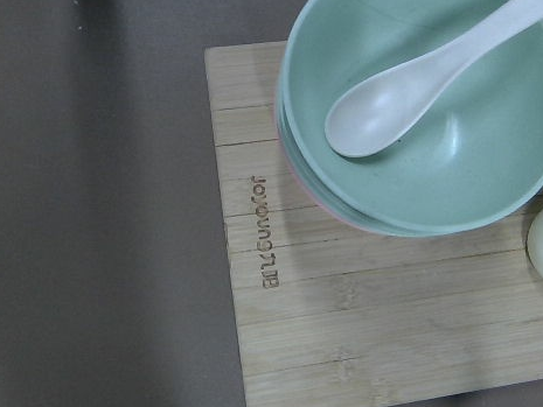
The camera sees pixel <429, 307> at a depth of 13.7 inches.
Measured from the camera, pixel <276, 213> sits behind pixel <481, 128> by 2.2 inches.
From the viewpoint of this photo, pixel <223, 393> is 13.5 inches away.
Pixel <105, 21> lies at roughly 13.6 inches from the camera.
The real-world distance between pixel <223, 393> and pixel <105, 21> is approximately 9.8 inches.
